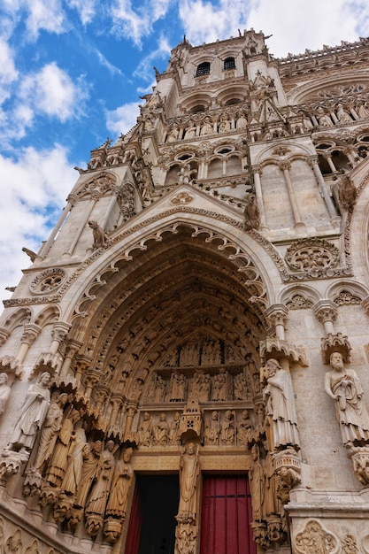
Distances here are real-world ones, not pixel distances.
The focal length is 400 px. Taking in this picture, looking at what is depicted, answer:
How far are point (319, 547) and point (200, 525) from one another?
11.8 feet

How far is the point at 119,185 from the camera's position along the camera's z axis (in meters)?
11.8

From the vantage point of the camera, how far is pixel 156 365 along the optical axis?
9.97m

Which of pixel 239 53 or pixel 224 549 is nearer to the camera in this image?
pixel 224 549

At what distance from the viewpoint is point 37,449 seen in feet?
20.9

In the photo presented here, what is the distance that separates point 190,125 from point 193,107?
4.35 meters

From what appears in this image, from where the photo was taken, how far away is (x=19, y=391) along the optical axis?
700 cm

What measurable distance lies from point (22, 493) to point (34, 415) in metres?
1.11

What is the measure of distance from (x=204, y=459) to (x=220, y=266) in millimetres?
4203

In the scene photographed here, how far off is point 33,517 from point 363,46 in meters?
25.5

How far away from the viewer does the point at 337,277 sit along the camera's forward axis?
7.11m

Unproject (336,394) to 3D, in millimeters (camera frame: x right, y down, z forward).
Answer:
(2081, 1603, 5445)

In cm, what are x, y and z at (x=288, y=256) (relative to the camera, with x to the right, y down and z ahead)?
(207, -41, 788)

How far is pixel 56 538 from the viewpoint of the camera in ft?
20.4

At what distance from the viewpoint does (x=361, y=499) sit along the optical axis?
15.3 ft

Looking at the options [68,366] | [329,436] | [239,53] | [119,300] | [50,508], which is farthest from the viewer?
[239,53]

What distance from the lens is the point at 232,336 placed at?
9812 millimetres

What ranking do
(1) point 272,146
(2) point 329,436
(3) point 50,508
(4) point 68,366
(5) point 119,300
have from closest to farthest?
(2) point 329,436
(3) point 50,508
(4) point 68,366
(5) point 119,300
(1) point 272,146

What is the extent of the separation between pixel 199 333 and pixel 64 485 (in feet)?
16.4

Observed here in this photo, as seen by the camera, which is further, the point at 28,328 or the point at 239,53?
the point at 239,53

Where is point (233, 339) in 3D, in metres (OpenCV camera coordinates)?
(1.20, 1.53, 9.80)

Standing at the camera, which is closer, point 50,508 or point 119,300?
point 50,508

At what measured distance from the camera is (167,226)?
9.77 meters
